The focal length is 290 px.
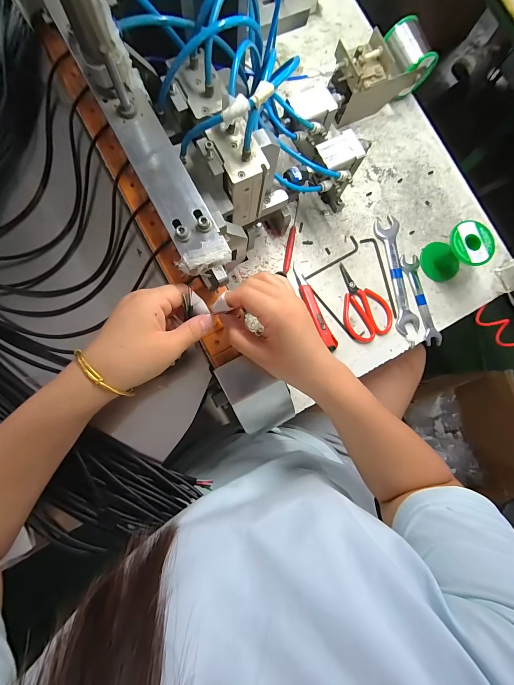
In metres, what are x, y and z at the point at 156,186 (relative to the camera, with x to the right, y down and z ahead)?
(-0.085, -0.133, 0.248)

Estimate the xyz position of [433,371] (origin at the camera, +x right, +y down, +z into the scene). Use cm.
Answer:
(73.5, 12.1, 121.7)

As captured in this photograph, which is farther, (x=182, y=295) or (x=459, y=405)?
(x=459, y=405)

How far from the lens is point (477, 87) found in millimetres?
1381

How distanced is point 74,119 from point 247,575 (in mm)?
488

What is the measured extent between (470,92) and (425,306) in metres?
1.677

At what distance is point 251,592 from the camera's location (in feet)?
0.594

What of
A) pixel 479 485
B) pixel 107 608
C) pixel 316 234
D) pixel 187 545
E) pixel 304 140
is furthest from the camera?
pixel 479 485

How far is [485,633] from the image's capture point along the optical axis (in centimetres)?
15.5

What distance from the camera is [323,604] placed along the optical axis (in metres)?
0.171

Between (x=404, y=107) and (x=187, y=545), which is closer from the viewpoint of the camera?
(x=187, y=545)

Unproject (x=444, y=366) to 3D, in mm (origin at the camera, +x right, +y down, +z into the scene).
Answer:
(756, 97, 1178)

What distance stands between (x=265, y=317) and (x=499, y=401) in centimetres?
101.1

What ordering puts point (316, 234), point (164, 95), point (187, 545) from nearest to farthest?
point (187, 545), point (164, 95), point (316, 234)

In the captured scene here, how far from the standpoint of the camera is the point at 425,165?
1.704 feet

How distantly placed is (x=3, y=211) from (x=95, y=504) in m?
0.345

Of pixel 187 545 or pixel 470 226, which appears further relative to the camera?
pixel 470 226

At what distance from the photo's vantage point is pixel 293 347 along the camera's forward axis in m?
0.242

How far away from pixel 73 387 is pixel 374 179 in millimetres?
548

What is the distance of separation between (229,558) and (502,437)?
108.5cm

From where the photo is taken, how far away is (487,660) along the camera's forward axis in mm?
143

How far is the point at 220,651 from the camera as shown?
0.510ft

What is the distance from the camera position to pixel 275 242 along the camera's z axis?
476 millimetres
